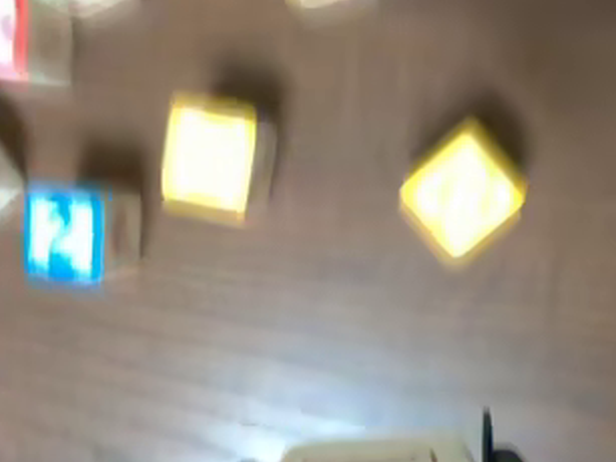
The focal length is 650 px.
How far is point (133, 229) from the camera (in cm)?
25.0
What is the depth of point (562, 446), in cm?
24.7
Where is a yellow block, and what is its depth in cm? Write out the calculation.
Pixel: (466, 189)
Opposite edges: (432, 158), (496, 232)
Apparent size = sqrt((496 - 432)^2 + (232 - 158)^2) = 98 px
Physical size ≈ 3.2 cm
Depth = focal length * physical size / apparent size = 650 * 3.2 / 98 = 21.2 cm
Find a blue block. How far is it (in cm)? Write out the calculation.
Pixel: (65, 205)
Opposite edges: (65, 187), (65, 284)
Apparent size = 284 - 187 = 97 px
Physical size ≈ 3.4 cm
Depth = focal length * physical size / apparent size = 650 * 3.4 / 97 = 22.8 cm
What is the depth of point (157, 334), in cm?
26.1
